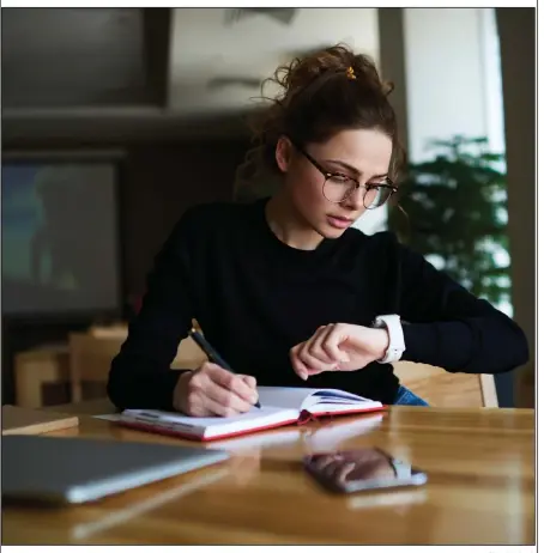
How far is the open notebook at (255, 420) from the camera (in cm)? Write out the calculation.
Edge pixels: (117, 420), (382, 405)
Real size across the view ≈ 30.7 cm
Size in the image = √((382 − 117)² + (420 − 405)²) = 265 px
Focal length ≈ 790 px
Depth = focal length × real size / size in the image = 790 × 30.7 / 265 = 91.5 cm
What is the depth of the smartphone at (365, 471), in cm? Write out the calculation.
Edge pixels: (316, 481), (420, 470)
Real size across the view ≈ 8.6 cm
Size in the image = √((420 − 316)² + (481 − 470)²) = 105 px
Depth = focal length × real size / size in the image = 790 × 8.6 / 105 = 64.7 cm
